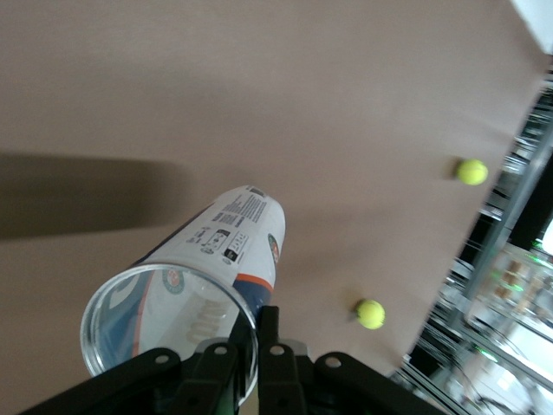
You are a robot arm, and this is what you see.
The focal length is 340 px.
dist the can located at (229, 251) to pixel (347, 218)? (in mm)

About 503 mm, straight-line.

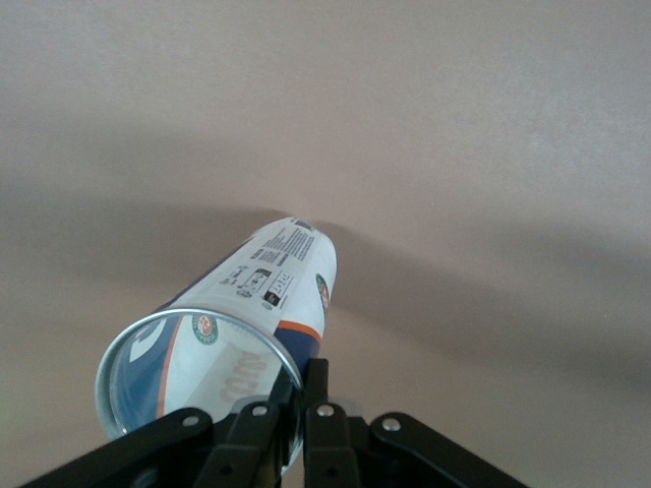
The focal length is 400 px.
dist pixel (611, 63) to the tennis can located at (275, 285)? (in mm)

About 324 mm, straight-line.

